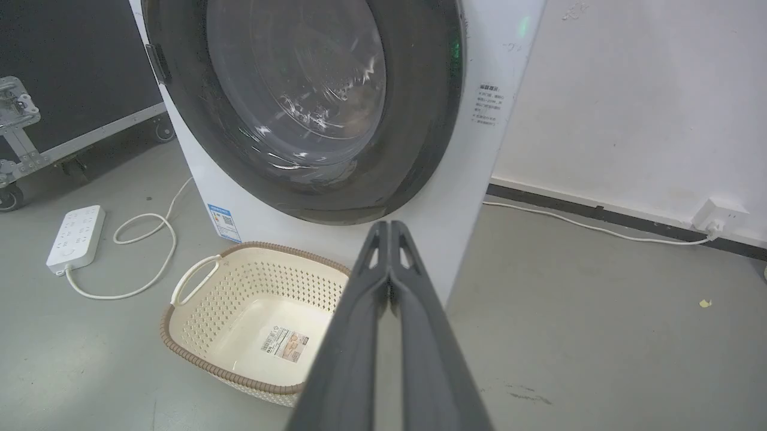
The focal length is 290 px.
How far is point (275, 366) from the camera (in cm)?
55.2
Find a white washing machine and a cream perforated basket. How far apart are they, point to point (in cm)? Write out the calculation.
White washing machine: pixel (339, 97), depth ≈ 45.2 cm
Cream perforated basket: pixel (243, 328), depth ≈ 60.7 cm
Offset across the image ≈ 47.6 cm
Depth offset = 60.7 - 45.2 = 15.5 cm
Distance = √(offset across the image² + depth offset²) = √(47.6² + 15.5²) = 50.1 cm
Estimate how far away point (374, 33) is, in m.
0.366
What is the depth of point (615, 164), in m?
0.814
